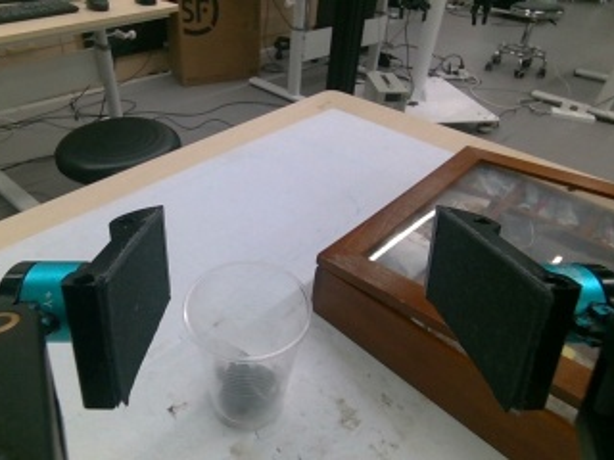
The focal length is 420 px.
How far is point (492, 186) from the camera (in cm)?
40.7
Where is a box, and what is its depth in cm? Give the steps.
Position in the image: (213, 27)
Endpoints: (169, 43), (259, 43)
Size in the image = 259 - 169 = 90 px
Actual size ≈ 55.1 cm
Depth = focal length · actual size / size in the image = 420 · 55.1 / 90 = 257.1 cm
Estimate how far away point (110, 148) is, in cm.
103.3
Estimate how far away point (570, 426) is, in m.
0.22
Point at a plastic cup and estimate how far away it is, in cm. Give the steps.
Position in the image: (248, 307)
Endpoints: (231, 265), (280, 410)
Size in the image = √((280 - 231)² + (410 - 265)²) = 153 px
Actual size ≈ 9.8 cm
Depth = focal length · actual size / size in the image = 420 · 9.8 / 153 = 26.9 cm
